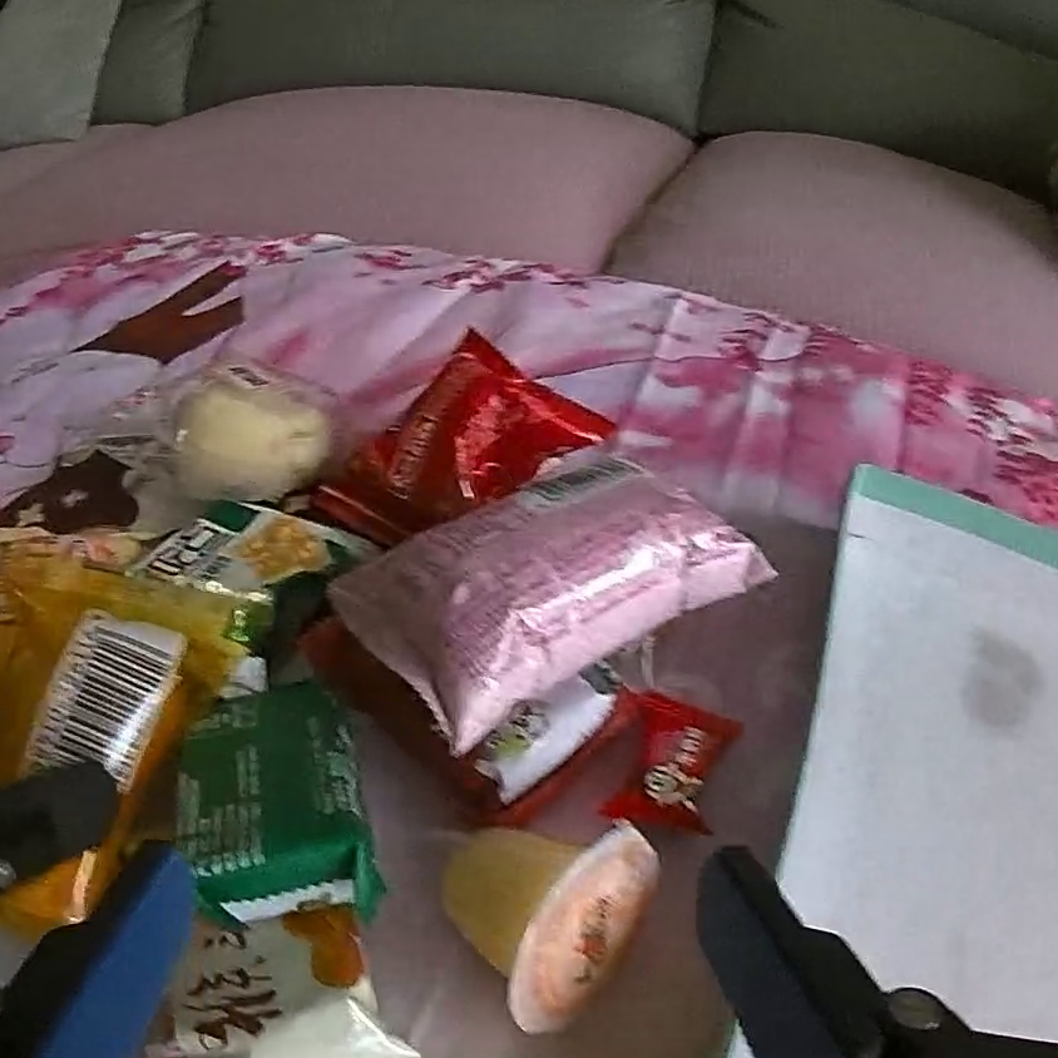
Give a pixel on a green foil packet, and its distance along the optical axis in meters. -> [275, 797], 0.158 m
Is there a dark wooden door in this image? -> No.
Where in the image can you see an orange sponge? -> This image doesn't seem to have an orange sponge in it.
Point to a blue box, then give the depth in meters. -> I'd need a view that shows the blue box, and this one doesn't.
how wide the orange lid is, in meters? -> Around 0.044 m across.
